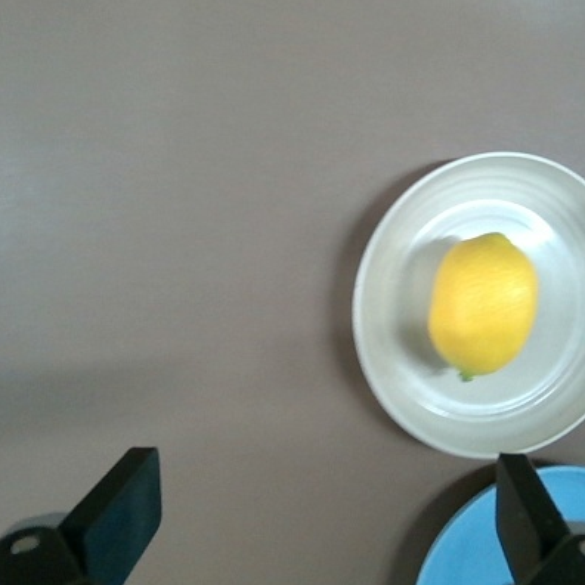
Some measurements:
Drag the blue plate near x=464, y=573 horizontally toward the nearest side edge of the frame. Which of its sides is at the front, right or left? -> right
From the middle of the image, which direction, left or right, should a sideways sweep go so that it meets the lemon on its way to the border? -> right
